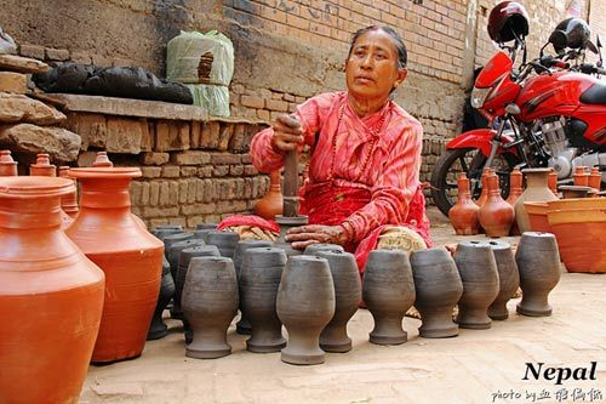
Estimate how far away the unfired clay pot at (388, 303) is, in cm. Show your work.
Edge pixels: (388, 249), (388, 345)
Actual span ~ 31.8 cm
Span in the image = 345 - 249 = 96 px
Focal length ~ 660 px
Distance from the camera = focal length * actual span / span in the image = 660 * 31.8 / 96 = 218.6 cm
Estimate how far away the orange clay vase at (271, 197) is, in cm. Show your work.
Edge pixels: (280, 171), (257, 215)
Actual span ~ 36.1 cm
Span in the image = sqrt((280 - 257)**2 + (215 - 171)**2) = 50 px
Distance from the camera = focal length * actual span / span in the image = 660 * 36.1 / 50 = 476.5 cm
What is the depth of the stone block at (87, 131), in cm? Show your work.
Edge pixels: (68, 128), (107, 128)
Actual span ~ 22.2 cm
Span in the image = 107 - 68 = 39 px
Distance from the camera = focal length * actual span / span in the image = 660 * 22.2 / 39 = 375.7 cm
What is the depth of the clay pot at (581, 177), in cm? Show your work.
Edge pixels: (580, 165), (580, 186)
Actual span ~ 15.0 cm
Span in the image = 186 - 165 = 21 px
Distance from the camera = focal length * actual span / span in the image = 660 * 15.0 / 21 = 471.4 cm
